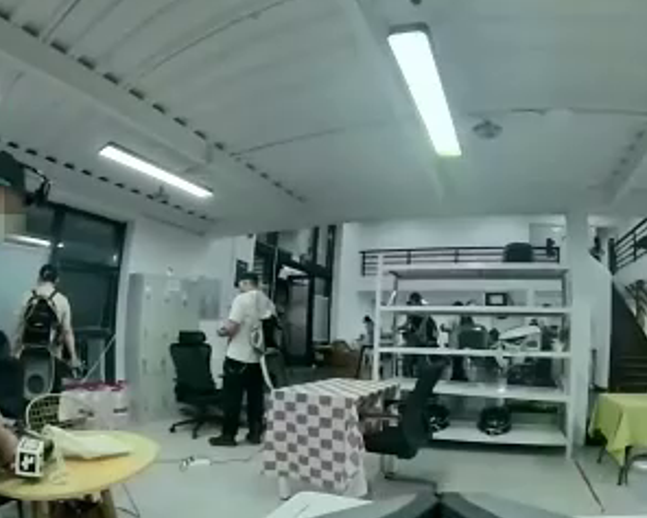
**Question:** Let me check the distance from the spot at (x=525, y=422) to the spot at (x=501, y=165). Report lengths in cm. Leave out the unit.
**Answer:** 285.5

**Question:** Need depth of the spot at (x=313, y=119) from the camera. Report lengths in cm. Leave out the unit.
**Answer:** 295.1

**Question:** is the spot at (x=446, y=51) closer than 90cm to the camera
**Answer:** no

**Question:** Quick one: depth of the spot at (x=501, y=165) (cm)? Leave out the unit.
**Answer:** 311.4

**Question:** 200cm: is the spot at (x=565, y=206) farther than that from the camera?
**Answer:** yes

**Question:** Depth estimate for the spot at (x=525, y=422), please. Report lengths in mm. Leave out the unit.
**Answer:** 2797

